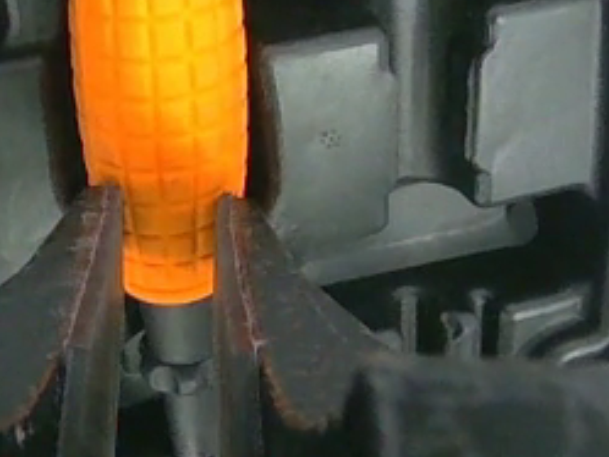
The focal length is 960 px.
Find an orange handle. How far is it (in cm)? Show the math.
Position in the image: (155, 10)
Endpoints: (79, 121), (245, 109)
Size in the image = sqrt((245 - 79)**2 + (121 - 109)**2) = 166 px
Real size ~ 2.4 cm
Depth = focal length * real size / size in the image = 960 * 2.4 / 166 = 13.9 cm
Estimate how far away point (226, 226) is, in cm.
12.8
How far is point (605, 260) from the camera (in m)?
0.166
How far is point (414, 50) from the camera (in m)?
0.152
